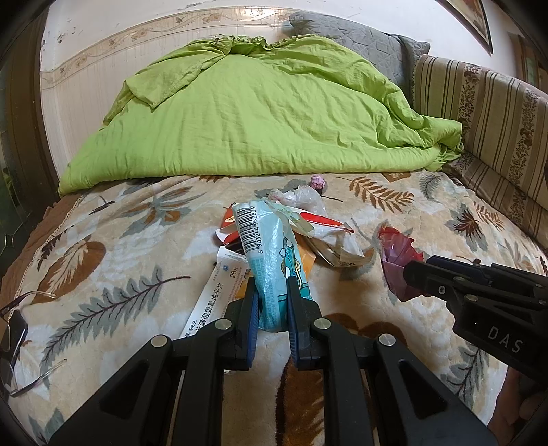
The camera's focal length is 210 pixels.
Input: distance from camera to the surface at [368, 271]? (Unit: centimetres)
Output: 23.4 cm or so.
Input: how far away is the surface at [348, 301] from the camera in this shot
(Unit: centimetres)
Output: About 20.2 cm from the camera.
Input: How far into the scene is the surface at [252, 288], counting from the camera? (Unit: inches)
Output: About 4.1 in.
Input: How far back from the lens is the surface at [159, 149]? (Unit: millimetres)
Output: Around 384 mm.
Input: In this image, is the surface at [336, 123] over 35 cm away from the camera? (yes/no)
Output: Yes.
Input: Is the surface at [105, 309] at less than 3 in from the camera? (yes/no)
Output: No.
